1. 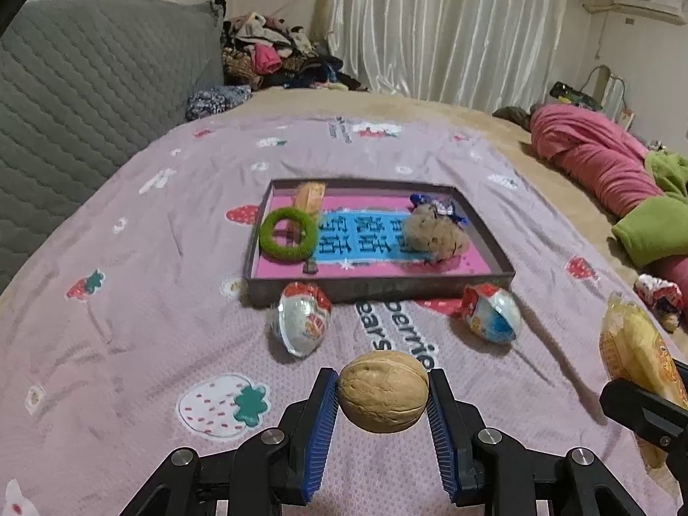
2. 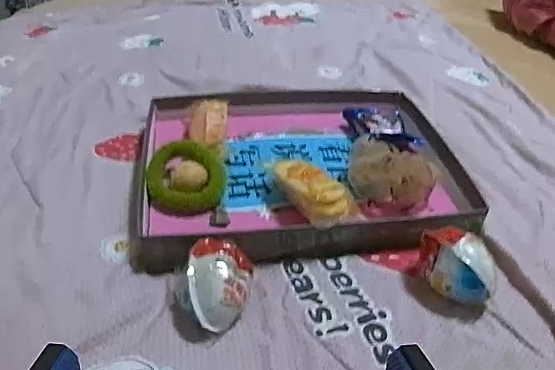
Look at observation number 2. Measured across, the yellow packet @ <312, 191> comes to 42 mm.
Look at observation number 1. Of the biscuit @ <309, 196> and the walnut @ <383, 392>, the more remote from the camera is the biscuit.
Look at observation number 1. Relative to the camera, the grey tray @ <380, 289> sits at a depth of 323 mm.
